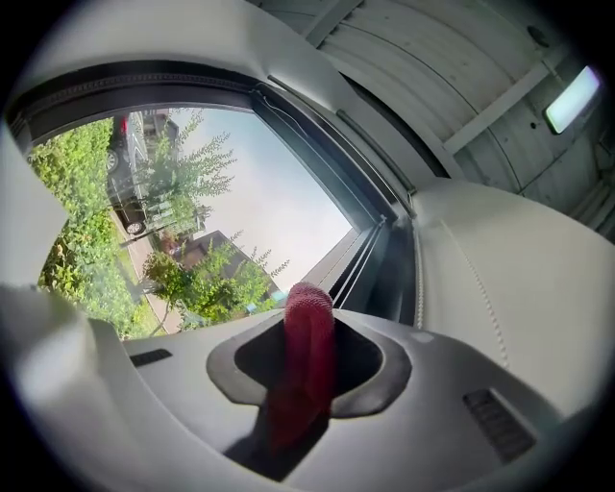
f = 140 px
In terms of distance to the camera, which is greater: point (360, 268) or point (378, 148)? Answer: point (378, 148)
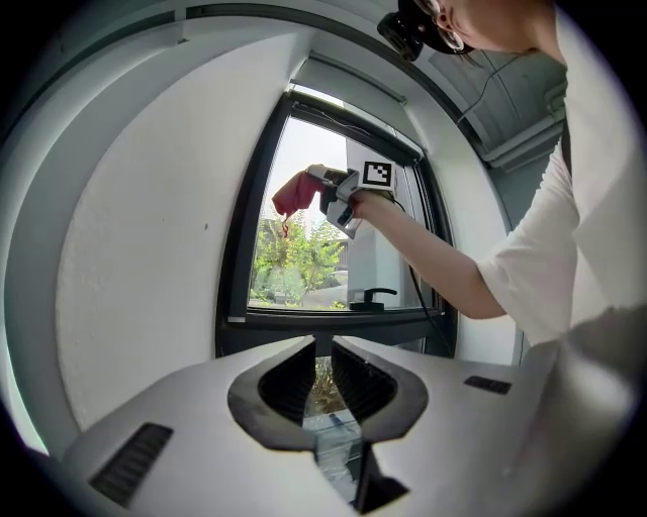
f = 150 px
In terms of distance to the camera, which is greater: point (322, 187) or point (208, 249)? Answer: point (322, 187)
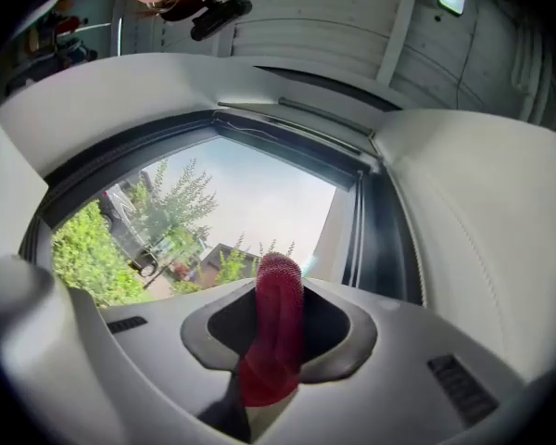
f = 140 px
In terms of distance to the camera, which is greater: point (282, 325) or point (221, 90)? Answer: point (221, 90)
